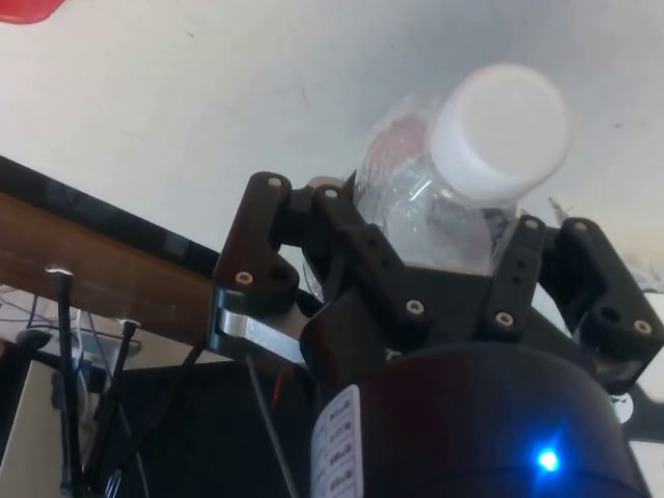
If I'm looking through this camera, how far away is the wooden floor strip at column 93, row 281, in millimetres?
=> 1013 millimetres
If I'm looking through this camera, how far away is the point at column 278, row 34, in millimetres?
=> 381 millimetres
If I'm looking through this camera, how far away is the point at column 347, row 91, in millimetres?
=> 422 millimetres
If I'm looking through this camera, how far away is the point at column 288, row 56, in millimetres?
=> 397 millimetres
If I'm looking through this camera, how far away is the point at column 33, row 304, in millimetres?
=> 1236 millimetres
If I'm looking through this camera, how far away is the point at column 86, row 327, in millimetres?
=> 1340 millimetres
